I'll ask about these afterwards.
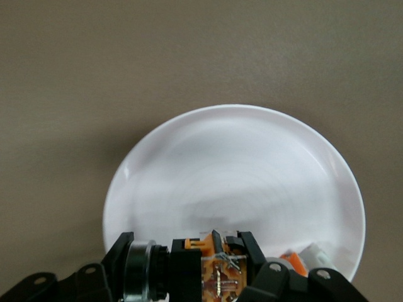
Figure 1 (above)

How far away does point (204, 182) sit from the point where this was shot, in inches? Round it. 7
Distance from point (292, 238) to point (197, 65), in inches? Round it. 6
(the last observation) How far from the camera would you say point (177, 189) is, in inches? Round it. 7
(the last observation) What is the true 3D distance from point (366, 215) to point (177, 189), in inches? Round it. 6
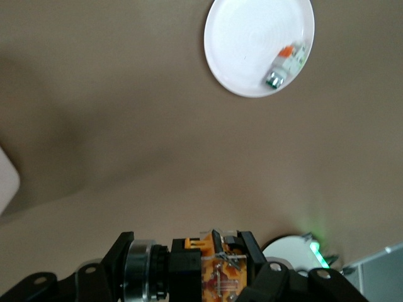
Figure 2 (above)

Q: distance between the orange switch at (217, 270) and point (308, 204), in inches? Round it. 20
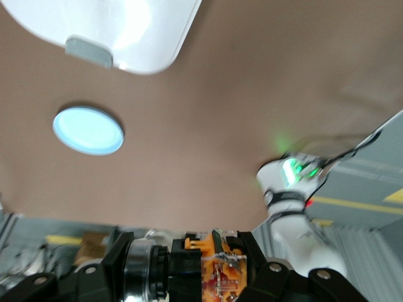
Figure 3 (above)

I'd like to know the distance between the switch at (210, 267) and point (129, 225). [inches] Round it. 49
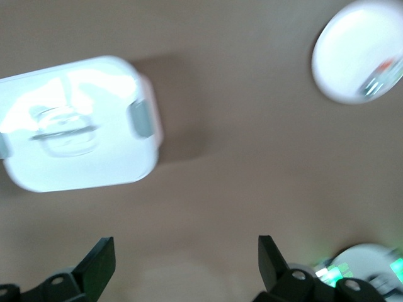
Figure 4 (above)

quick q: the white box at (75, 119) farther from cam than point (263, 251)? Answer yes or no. Yes.
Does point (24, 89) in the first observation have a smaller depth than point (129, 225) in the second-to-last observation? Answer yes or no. Yes.
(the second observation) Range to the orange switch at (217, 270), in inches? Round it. 5
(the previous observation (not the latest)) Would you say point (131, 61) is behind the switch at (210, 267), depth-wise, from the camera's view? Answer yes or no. Yes.
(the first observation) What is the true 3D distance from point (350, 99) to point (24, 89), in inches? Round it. 9
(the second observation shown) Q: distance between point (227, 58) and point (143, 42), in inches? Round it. 5
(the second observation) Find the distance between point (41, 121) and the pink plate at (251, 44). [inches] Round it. 14
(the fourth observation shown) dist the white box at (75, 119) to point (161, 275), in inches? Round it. 21
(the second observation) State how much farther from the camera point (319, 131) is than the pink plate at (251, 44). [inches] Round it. 4
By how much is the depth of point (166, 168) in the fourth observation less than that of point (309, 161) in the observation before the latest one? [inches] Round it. 7
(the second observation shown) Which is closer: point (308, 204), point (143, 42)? point (143, 42)
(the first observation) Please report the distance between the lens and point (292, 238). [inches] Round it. 8
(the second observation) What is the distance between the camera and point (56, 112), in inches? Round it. 15
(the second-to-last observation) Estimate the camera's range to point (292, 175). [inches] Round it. 30
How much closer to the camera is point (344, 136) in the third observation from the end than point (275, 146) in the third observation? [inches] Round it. 10
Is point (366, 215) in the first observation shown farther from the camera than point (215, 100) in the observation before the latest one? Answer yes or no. No.
